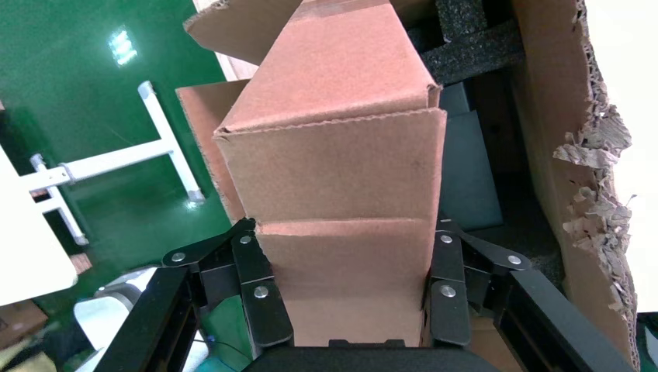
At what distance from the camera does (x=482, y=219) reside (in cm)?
49.6

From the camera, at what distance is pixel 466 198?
492 mm

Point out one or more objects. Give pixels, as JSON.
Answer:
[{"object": "small box", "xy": [337, 167]}]

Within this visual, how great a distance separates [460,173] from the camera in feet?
1.572

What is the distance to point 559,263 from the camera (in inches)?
15.32

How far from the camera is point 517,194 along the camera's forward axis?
501 millimetres
